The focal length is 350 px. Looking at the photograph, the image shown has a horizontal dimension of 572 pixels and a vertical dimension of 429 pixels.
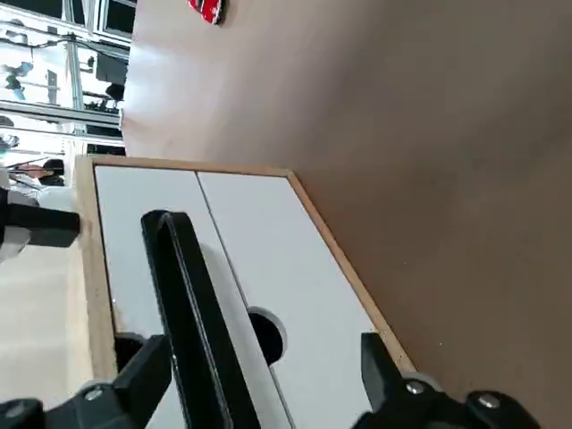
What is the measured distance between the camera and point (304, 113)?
370 mm

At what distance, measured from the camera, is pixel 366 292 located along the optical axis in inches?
11.57

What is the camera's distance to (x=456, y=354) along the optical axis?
232mm

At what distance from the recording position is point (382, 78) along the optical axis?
0.925 ft

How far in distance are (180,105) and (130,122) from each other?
1.738ft

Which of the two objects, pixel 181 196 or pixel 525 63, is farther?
pixel 181 196

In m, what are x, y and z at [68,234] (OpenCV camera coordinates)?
(-0.138, 0.012, 0.217)

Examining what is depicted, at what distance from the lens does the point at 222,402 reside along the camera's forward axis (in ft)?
0.501

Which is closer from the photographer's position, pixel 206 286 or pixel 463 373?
pixel 206 286

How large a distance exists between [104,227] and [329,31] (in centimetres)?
27.0

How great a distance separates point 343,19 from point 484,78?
0.518ft

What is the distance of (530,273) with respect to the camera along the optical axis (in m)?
0.196

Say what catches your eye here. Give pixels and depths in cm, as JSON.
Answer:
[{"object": "black bar handle", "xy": [187, 295], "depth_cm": 19.7}, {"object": "drawer", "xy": [268, 295], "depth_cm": 24.9}]

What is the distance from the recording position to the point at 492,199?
0.213 meters

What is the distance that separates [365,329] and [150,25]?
38.76 inches

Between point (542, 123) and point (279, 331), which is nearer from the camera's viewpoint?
point (542, 123)

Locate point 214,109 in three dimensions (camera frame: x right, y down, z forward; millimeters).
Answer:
(-119, -175, 568)

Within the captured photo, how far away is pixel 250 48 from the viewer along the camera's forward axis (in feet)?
1.528
